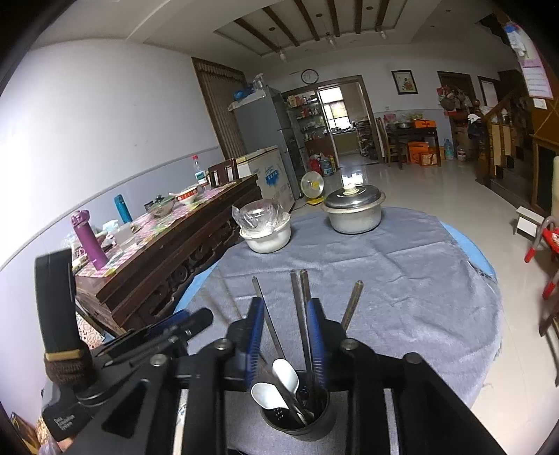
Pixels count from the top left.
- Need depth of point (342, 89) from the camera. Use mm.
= 3657
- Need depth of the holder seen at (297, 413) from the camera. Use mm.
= 198
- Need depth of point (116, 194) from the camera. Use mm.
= 1221
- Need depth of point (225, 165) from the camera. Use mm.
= 1574
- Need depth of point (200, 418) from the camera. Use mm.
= 44
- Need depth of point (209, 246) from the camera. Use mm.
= 792
